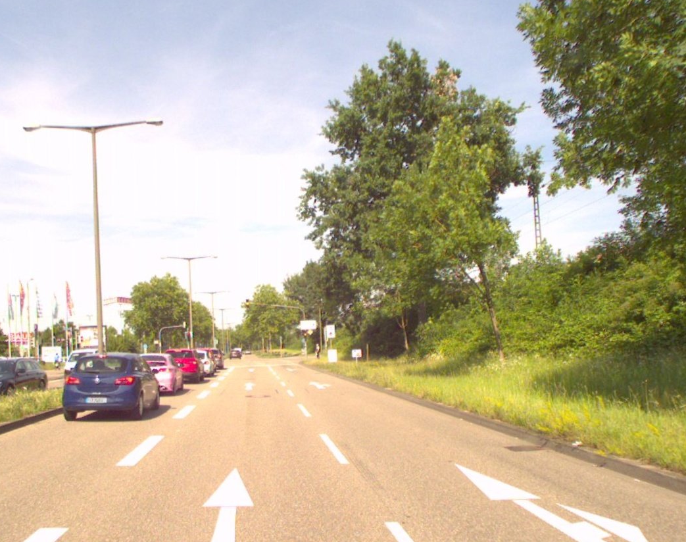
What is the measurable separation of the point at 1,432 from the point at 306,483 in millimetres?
7015

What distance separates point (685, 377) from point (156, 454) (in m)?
10.5

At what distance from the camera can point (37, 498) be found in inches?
234

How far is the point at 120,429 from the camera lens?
11.5m

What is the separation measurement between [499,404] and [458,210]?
9.73m

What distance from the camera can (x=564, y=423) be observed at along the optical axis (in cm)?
960

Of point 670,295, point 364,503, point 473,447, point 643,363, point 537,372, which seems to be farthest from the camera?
point 670,295

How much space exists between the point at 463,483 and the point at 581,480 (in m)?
1.33

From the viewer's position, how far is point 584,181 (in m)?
10.3

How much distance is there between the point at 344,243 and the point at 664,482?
3634 cm

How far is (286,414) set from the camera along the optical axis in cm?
1431

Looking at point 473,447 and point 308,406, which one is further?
point 308,406

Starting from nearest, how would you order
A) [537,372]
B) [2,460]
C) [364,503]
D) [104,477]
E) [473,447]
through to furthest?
[364,503]
[104,477]
[2,460]
[473,447]
[537,372]

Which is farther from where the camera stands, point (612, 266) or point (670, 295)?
point (612, 266)

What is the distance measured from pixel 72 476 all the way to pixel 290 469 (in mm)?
2683

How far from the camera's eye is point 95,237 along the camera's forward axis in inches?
911

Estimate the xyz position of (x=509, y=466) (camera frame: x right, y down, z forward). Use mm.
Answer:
(2009, 2412, 8115)

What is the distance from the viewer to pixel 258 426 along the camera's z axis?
474 inches

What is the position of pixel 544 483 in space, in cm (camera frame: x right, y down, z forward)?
(215, 231, 715)

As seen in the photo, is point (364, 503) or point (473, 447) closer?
point (364, 503)

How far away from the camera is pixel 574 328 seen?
885 inches

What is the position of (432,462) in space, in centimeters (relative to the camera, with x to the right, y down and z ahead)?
(112, 249, 842)

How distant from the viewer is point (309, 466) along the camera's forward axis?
794 centimetres
